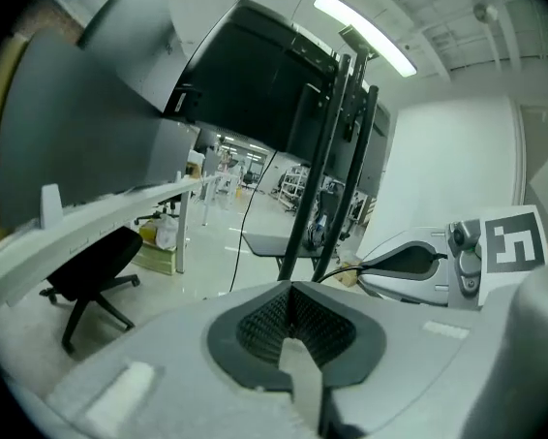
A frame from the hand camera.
[INFO] proximity winner the spot at (412, 270) vs the spot at (362, 244): spot at (412, 270)
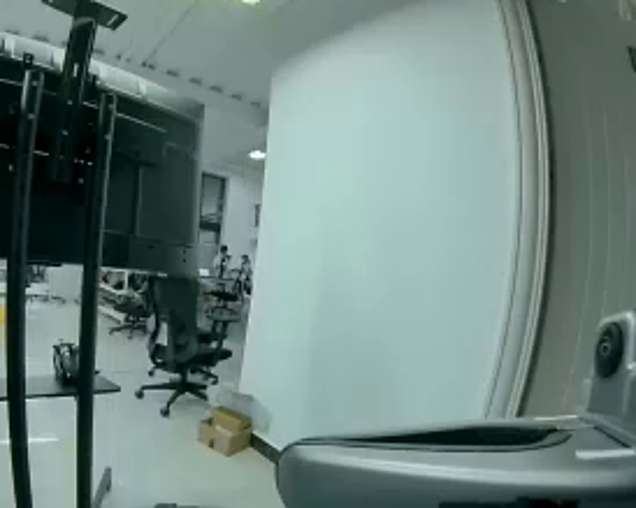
[INFO] proximity winner the spot at (367, 258) vs the spot at (316, 193): spot at (367, 258)
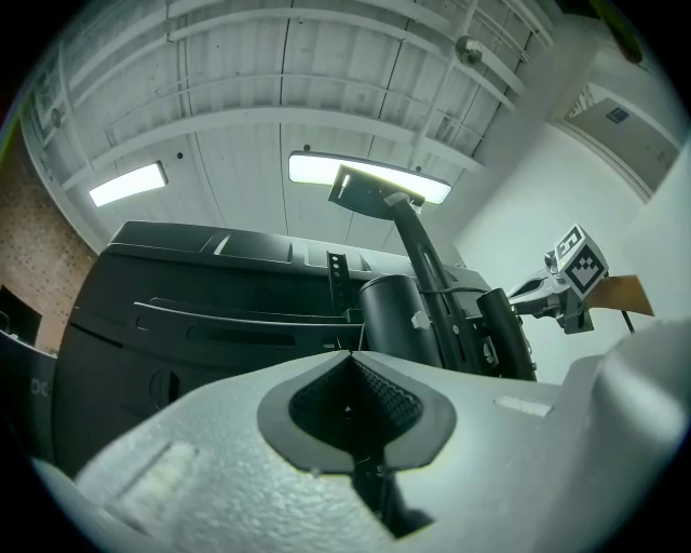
[INFO] proximity winner the spot at (394, 157) vs the spot at (269, 350): spot at (269, 350)
